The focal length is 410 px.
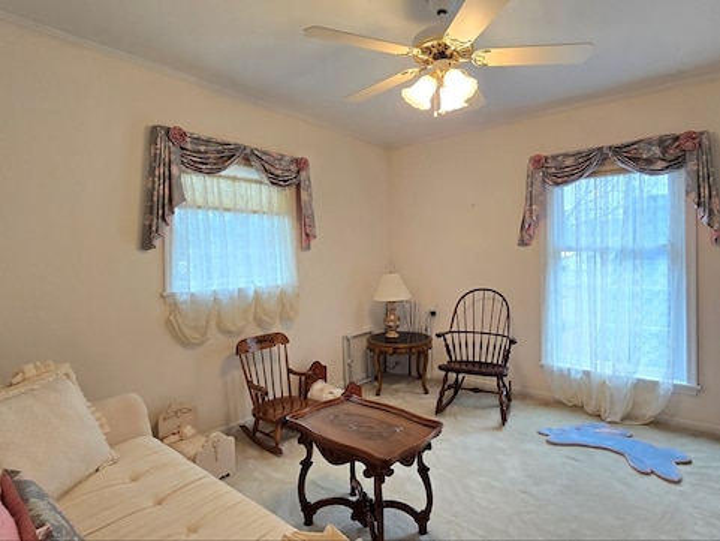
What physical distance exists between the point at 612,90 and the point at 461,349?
258 centimetres

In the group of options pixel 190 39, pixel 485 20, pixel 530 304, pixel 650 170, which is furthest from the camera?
pixel 530 304

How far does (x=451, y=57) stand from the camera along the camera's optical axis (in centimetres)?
190

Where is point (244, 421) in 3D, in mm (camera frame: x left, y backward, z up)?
(891, -3243, -1182)

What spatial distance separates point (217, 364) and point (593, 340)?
2.99m

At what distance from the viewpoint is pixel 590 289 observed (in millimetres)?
3264

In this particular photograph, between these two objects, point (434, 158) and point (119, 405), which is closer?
point (119, 405)

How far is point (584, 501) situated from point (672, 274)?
183cm

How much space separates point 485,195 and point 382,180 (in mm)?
1215

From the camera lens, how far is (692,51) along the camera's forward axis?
7.92 ft

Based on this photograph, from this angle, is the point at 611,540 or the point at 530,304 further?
the point at 530,304

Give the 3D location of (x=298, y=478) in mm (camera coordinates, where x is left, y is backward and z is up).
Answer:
(332, -2276, -1150)

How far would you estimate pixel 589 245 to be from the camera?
327 cm

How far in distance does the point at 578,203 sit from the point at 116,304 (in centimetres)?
351

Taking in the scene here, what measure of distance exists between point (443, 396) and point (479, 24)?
2.86m

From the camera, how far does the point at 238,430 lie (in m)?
3.14

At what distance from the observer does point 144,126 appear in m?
2.71

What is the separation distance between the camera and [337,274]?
4035 millimetres

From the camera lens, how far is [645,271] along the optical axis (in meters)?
3.02

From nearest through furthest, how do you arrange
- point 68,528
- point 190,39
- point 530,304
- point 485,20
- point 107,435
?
1. point 68,528
2. point 485,20
3. point 107,435
4. point 190,39
5. point 530,304

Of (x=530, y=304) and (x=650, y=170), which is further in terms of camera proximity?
(x=530, y=304)

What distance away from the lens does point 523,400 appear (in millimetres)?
3571

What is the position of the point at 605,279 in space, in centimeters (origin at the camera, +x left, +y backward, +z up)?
(-200, -319, -7)
